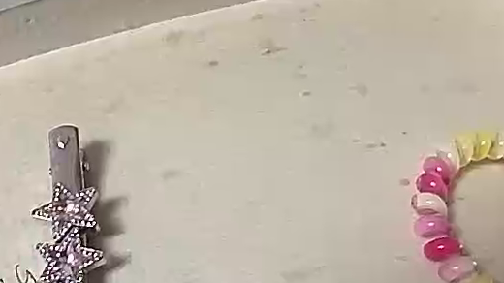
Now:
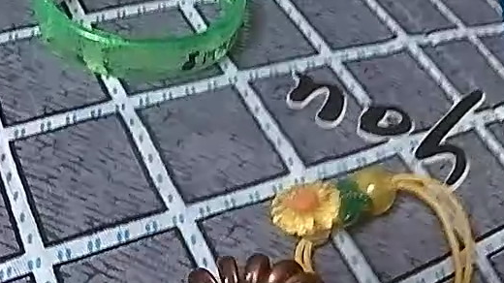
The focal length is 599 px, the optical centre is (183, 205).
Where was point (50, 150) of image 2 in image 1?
out of view
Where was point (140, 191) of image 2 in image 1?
out of view
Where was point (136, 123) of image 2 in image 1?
out of view
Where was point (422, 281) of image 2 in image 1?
out of view
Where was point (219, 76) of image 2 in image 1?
out of view
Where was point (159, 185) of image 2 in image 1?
out of view
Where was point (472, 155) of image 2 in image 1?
out of view
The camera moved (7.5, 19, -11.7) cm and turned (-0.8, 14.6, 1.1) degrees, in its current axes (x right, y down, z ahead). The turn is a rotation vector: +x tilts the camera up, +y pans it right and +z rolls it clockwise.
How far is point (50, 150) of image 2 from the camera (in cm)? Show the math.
In image 1: out of view, so can't triangulate
Depth ≈ 16.7 cm
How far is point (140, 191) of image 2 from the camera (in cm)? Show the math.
In image 1: out of view, so can't triangulate
Depth ≈ 16.4 cm
